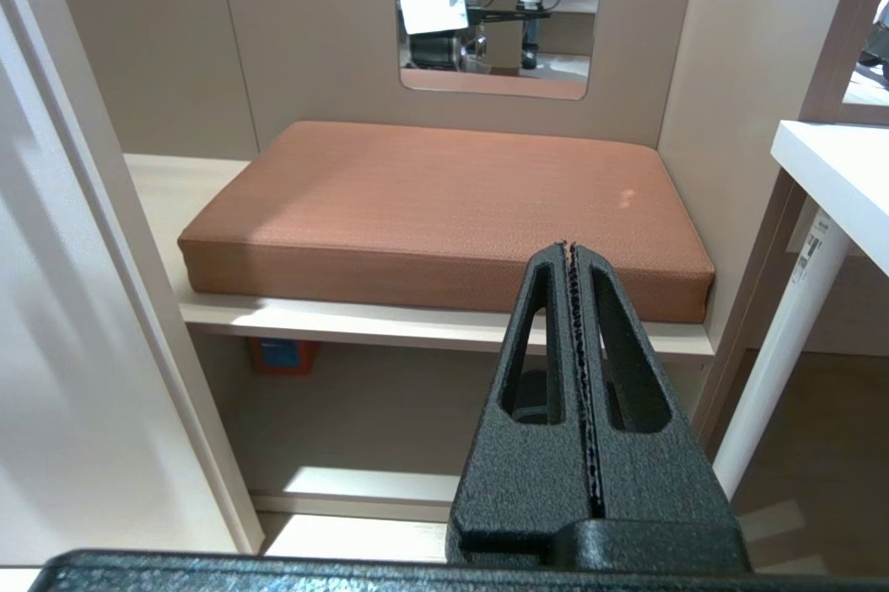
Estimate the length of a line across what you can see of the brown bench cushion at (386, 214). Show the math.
Real span ~ 66.3 cm
Opposite edges: (210, 203), (696, 235)
Span in the image = sqrt((696 - 210)**2 + (235 - 203)**2) = 487 px
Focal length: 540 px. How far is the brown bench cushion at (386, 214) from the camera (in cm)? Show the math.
Depth = focal length * real span / span in the image = 540 * 66.3 / 487 = 73.5 cm
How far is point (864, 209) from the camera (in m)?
0.39
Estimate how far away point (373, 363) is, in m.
1.09
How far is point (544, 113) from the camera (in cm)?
100.9
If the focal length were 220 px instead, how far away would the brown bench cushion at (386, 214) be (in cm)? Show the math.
Depth = focal length * real span / span in the image = 220 * 66.3 / 487 = 30.0 cm
